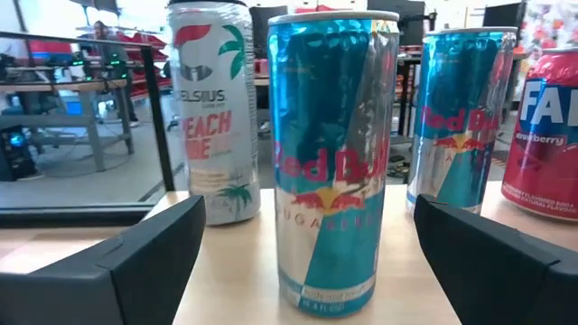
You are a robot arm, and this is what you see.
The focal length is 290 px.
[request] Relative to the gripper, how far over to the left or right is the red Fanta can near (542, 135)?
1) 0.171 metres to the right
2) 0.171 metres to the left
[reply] 1) 0.171 metres to the right
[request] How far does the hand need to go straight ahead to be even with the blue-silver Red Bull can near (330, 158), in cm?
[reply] 1.0 centimetres
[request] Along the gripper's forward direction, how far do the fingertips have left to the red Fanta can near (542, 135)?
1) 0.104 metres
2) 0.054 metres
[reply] 1) 0.104 metres
